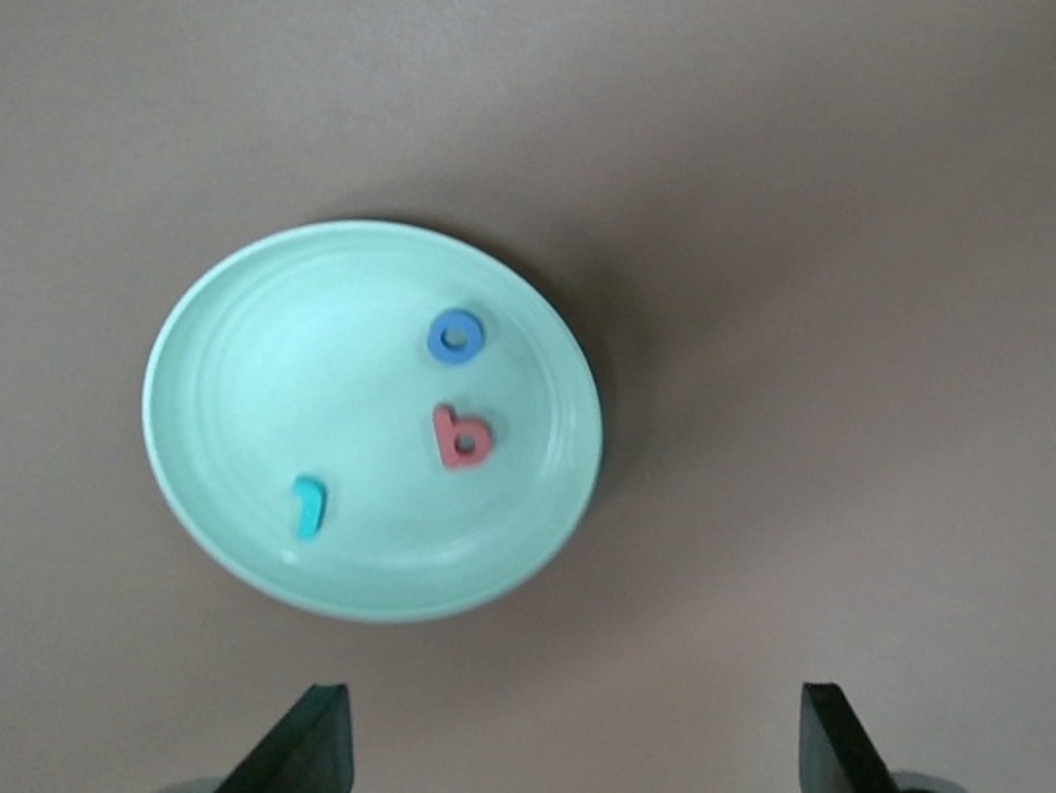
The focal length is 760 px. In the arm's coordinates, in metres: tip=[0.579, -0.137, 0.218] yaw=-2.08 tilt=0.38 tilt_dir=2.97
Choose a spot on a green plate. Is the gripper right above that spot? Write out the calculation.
Green plate: at (226, 385)
Spot straight below the gripper: (541, 358)
Error right in the picture ~ -0.142 m
Error up in the picture ~ -0.005 m
Picture right, in the arm's axes = (cos(yaw), sin(yaw)) = (cos(-2.08), sin(-2.08)) = (-0.487, -0.873)
Picture up, in the arm's axes = (-sin(yaw), cos(yaw)) = (0.873, -0.487)
Move = error right * picture right + error up * picture up = -0.142 * (-0.487, -0.873) + (-0.005) * (0.873, -0.487) = (0.065, 0.126) m
Goal = tip + move = (0.579, -0.137) + (0.065, 0.126) = (0.644, -0.011) m
Length of the move = sqrt(0.065**2 + 0.126**2) = 0.142 m
Lined up (within 0.02 m)? 0.142 >= 0.02, so no
